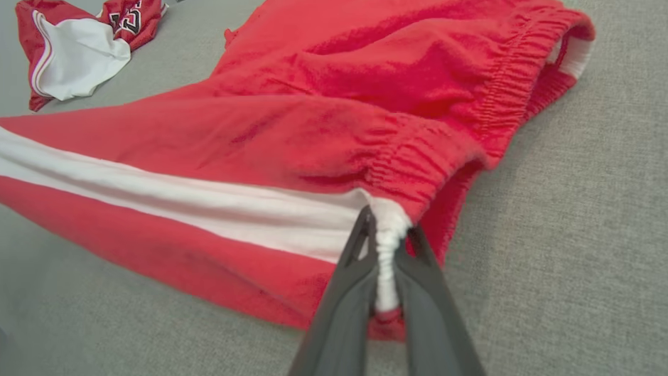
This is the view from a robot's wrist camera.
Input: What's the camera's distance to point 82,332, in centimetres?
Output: Roughly 24.1 centimetres.
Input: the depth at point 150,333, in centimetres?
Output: Roughly 21.1 centimetres.
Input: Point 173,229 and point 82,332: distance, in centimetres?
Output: Roughly 14.8 centimetres.
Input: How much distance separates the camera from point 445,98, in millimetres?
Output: Roughly 167 millimetres.
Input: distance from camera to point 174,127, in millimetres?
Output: Roughly 168 millimetres.
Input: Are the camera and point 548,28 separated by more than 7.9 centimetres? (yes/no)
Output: Yes.
